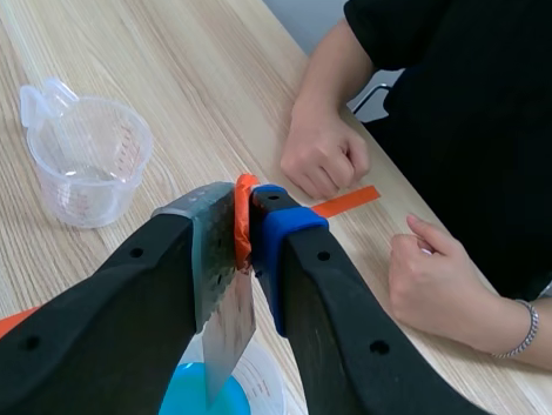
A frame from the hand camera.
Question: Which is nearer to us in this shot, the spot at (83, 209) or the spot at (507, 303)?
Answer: The spot at (83, 209).

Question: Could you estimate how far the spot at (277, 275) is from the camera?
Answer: 10.6 centimeters.

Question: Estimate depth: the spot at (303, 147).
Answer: 51.0 centimeters.

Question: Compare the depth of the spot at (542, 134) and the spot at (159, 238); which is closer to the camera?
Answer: The spot at (159, 238).

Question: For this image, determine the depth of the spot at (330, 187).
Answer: 51.0 centimeters.

